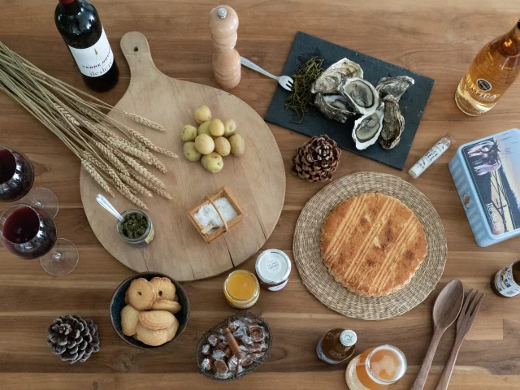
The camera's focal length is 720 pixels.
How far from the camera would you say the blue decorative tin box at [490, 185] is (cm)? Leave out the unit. 145.2
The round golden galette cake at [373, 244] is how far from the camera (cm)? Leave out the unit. 144.7
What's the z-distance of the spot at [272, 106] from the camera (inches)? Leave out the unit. 61.0
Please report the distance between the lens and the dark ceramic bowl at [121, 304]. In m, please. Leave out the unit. 1.340
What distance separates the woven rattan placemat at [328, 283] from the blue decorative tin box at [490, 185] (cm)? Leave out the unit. 38.2
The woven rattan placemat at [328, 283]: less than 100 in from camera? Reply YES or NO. YES
